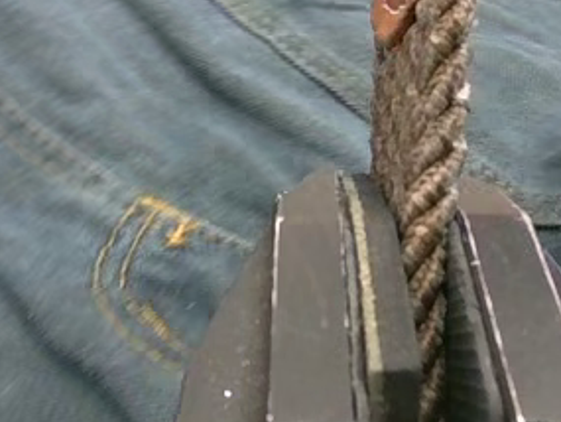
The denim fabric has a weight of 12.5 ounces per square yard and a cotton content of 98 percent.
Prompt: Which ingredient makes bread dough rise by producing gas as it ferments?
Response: Yeast makes bread dough rise.

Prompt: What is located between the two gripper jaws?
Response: A brown, twisted, rope-like strap is between the two jaws.

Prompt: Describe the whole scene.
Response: Faded blue denim with seams and a patch of yellow-orange stitching fills the background. In front of it, two dark grey gripper jaws with worn edges close around a brown, twisted strap. An orange-brown piece is visible at the top of the strap.

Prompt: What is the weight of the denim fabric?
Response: The denim fabric weighs 12.5 ounces per square yard.

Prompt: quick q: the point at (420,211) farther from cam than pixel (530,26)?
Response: no

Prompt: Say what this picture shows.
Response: A dark gripper holds a brown rope-like strap above some blue denim fabric.

